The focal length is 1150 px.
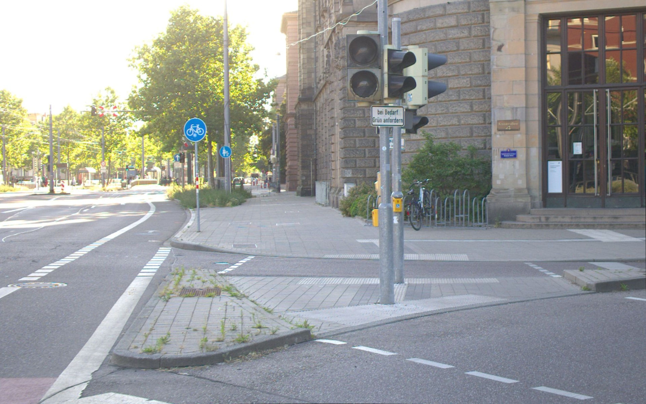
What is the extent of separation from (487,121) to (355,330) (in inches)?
840

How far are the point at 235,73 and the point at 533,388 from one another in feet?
211

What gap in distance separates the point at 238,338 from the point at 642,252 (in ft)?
47.3

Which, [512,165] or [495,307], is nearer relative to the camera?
[495,307]

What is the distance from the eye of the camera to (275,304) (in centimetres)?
1351

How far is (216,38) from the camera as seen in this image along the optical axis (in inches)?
2811

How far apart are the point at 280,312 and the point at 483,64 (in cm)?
2056

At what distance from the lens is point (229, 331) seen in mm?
10242

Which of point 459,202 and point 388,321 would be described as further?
point 459,202

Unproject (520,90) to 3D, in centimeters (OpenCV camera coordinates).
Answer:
(519, -278, 2995)

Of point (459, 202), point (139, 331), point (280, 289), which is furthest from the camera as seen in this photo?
point (459, 202)

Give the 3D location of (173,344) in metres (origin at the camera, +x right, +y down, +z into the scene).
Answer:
(-1.20, 1.19, 9.45)

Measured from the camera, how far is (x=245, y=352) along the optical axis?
931 centimetres

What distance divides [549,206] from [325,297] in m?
16.9

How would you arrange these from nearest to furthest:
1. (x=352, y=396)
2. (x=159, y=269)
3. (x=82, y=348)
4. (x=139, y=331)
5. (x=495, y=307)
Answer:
(x=352, y=396), (x=82, y=348), (x=139, y=331), (x=495, y=307), (x=159, y=269)

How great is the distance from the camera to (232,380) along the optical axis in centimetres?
854

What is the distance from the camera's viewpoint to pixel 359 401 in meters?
7.92

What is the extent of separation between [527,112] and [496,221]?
9.56 feet

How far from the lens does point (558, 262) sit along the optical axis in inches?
815

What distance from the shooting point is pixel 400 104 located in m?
12.7

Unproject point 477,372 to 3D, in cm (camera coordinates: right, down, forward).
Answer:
(123, 135, 901)

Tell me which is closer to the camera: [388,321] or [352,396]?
[352,396]

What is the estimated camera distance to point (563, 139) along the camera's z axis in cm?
3186
